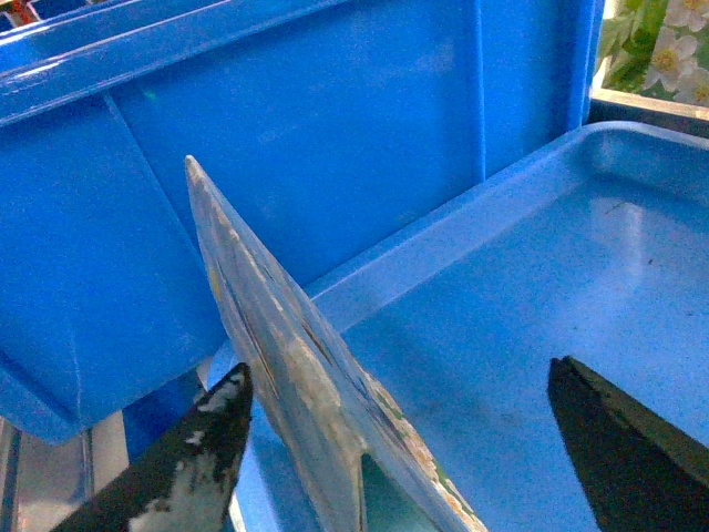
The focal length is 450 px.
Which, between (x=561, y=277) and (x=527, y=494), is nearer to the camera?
(x=527, y=494)

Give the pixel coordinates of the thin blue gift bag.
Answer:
(300,378)

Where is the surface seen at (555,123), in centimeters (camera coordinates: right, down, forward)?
(13.9, -11.2, 33.2)

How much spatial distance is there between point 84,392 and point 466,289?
0.731ft

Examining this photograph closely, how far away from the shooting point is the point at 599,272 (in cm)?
26.6

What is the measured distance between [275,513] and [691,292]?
0.237m

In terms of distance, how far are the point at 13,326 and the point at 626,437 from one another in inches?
9.41

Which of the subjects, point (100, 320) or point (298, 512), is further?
point (100, 320)

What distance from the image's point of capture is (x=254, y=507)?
182 millimetres

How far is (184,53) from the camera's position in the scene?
0.179m

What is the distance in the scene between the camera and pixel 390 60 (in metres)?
0.241

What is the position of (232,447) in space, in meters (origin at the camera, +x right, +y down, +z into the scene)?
(-0.026, 0.033, 0.086)

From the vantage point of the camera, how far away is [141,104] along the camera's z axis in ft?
0.604

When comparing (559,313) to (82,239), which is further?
(559,313)

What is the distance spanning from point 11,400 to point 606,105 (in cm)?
43.2

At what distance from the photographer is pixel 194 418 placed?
0.261 feet

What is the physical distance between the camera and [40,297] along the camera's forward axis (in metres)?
0.201

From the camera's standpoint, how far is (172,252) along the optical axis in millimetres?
222
